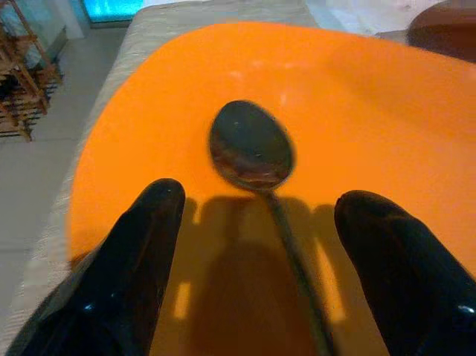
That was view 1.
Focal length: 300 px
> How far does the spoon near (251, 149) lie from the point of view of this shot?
14.6 centimeters
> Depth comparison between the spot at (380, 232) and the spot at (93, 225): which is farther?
the spot at (93, 225)
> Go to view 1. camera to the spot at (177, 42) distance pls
17.8 centimeters
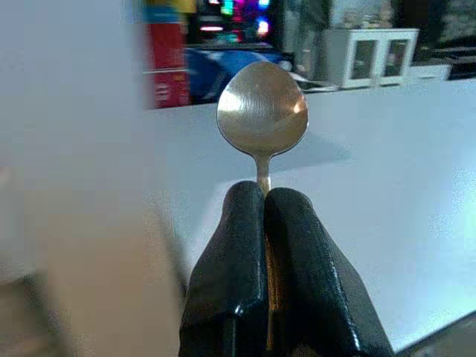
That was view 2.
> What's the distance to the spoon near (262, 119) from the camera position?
13.2 centimeters
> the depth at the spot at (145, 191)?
19.1 centimeters
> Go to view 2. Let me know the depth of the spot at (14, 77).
14.3 centimeters
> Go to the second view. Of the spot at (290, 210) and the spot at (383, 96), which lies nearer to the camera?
the spot at (290, 210)
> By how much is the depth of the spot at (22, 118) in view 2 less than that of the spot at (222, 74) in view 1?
3.1 centimeters
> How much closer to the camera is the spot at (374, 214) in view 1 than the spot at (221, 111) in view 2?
5.5 centimeters
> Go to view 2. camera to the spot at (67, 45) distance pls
14.3 centimeters
